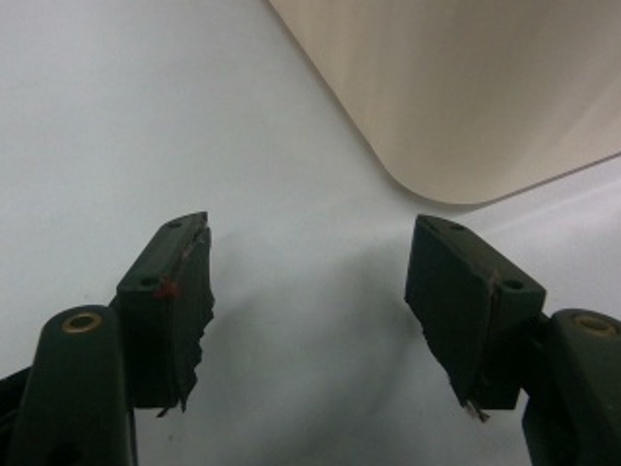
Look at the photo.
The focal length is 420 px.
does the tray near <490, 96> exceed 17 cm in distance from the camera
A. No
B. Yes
A
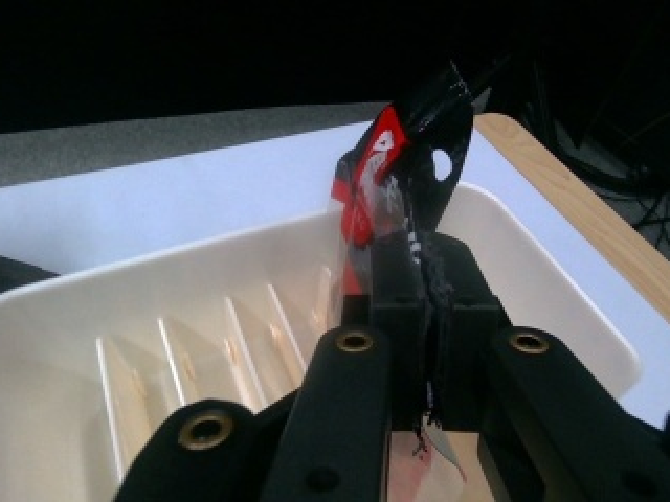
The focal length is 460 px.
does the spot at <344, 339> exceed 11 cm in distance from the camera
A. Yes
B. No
B
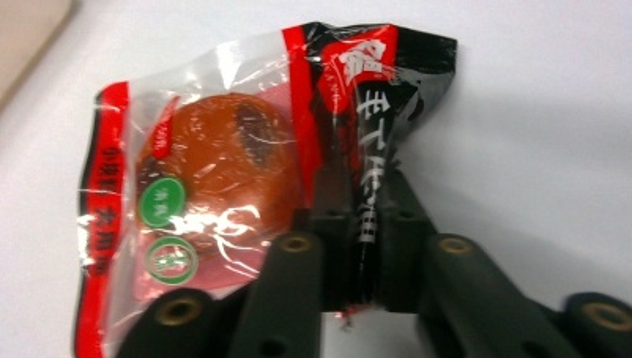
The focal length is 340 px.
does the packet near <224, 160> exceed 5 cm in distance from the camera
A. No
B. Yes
B
